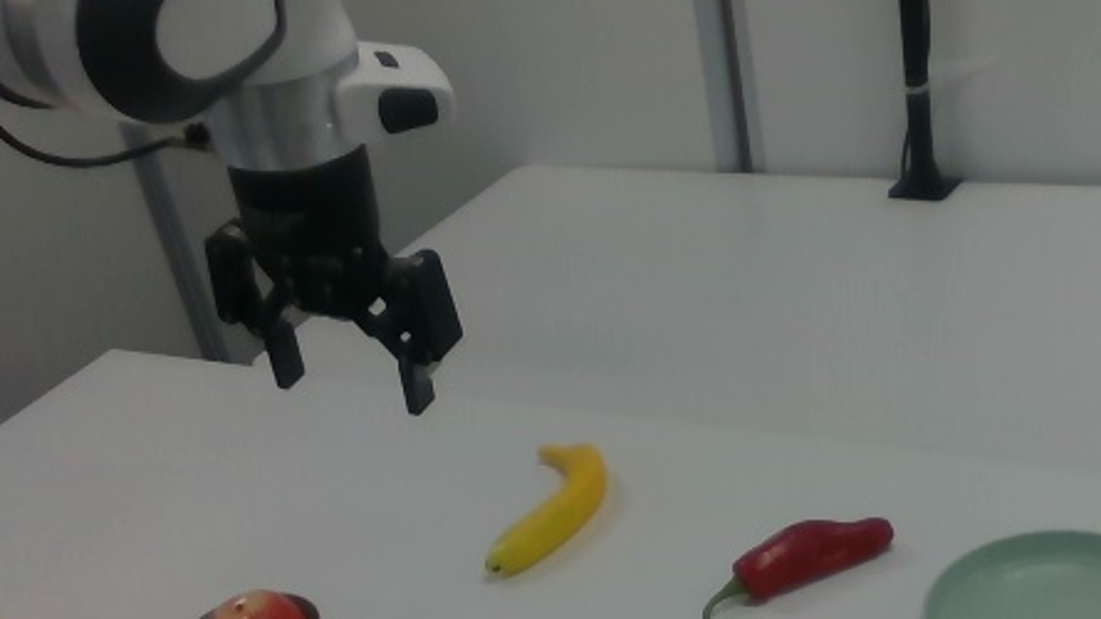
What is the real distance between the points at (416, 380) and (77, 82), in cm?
27.3
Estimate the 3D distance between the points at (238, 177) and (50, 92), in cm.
13.5
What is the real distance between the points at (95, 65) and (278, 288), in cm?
22.2
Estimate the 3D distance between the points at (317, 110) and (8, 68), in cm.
14.8
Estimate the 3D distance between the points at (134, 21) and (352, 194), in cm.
18.1
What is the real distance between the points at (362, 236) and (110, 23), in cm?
20.6
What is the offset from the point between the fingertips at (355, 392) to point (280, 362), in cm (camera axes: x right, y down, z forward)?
-4.4, -1.8, -0.5
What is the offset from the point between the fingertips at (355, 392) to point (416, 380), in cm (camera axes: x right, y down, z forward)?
4.5, -0.5, -3.6
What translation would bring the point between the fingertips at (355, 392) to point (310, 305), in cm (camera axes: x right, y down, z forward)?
-1.5, -4.7, -4.8
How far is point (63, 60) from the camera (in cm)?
66.2
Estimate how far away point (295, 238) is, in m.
0.818
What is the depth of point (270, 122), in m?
0.769
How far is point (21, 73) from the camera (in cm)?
68.3
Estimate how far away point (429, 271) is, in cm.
85.1
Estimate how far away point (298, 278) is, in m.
0.863
